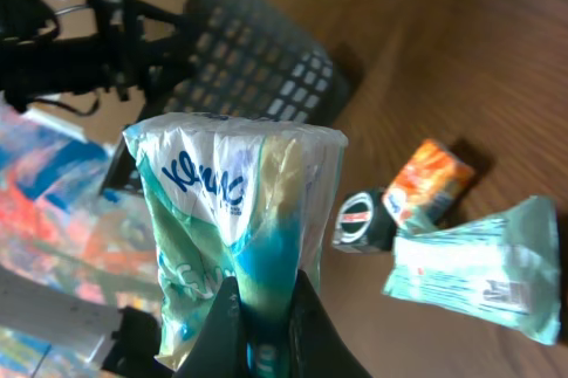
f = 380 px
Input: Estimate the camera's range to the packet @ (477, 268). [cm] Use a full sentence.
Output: The packet @ (477, 268) lies at roughly 24.0 cm from the camera.
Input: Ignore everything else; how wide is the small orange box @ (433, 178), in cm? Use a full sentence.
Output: In reality, the small orange box @ (433, 178) is 5.1 cm wide.
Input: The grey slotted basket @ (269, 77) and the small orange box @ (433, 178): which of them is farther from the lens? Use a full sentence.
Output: Of the grey slotted basket @ (269, 77) and the small orange box @ (433, 178), the more distant from the viewpoint is the grey slotted basket.
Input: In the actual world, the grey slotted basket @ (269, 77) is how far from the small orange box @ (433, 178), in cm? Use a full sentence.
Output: distance from the grey slotted basket @ (269, 77) to the small orange box @ (433, 178) is roughly 30.1 cm
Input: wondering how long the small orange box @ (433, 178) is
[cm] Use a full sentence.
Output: Lengthwise, the small orange box @ (433, 178) comes in at around 7.2 cm.
